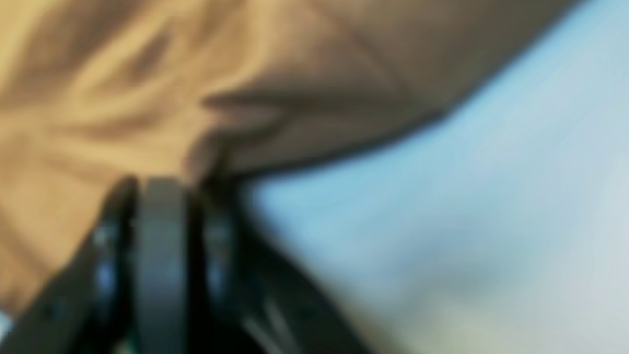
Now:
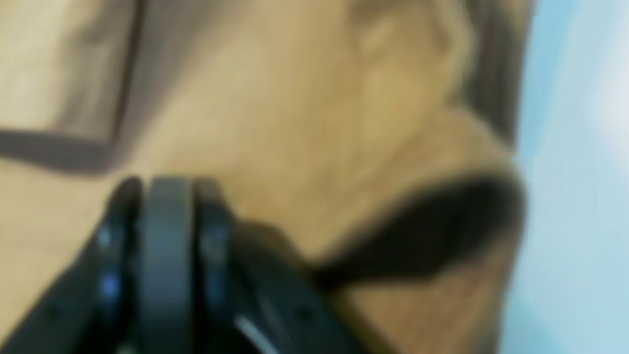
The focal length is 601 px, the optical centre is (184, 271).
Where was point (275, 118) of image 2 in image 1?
out of view
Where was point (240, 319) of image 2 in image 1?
on the gripper
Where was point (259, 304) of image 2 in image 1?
on the gripper
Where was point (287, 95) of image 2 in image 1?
out of view
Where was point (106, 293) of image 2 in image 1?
on the gripper
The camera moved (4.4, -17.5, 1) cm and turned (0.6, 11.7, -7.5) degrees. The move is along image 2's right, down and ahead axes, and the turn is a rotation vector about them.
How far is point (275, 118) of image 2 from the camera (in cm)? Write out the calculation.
Match in image 1: out of view, so can't triangulate
Estimated depth ≈ 12.2 cm
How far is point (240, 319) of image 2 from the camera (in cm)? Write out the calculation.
Match in image 1: it moves with the camera, so can't triangulate
Estimated depth ≈ 9.1 cm
